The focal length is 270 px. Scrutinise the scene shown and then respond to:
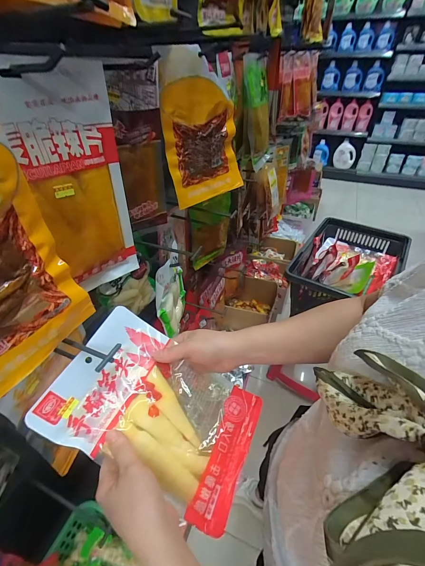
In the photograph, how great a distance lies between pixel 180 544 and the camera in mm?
235

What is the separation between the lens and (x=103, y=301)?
1.817 feet

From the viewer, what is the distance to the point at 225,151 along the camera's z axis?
0.556 meters

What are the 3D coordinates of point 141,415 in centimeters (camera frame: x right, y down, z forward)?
(-8.7, 16.2, 33.0)

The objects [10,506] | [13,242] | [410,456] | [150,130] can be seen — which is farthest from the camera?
[10,506]

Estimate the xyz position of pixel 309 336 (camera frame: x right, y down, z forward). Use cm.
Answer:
(13.0, 7.2, 36.1)

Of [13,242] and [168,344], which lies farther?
[168,344]

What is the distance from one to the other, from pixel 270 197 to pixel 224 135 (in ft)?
1.762

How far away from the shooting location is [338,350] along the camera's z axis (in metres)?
0.231

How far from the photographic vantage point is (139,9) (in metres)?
0.320

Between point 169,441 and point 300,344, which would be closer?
point 169,441

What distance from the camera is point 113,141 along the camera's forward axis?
1.083 feet

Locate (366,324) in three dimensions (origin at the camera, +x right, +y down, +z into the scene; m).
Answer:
(0.125, 0.034, 0.221)

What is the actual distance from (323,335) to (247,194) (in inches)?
31.44

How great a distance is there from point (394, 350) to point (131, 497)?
258 millimetres

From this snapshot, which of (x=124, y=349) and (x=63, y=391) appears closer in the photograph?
(x=63, y=391)

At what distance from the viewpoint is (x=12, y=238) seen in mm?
228

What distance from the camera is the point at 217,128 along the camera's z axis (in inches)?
20.33

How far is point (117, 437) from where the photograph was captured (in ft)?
0.982

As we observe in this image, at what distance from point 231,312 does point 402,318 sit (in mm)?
967

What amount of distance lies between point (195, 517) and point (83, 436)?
15.7 cm

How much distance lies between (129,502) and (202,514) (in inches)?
4.33

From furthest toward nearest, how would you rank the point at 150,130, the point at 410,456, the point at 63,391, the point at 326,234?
the point at 326,234
the point at 150,130
the point at 63,391
the point at 410,456
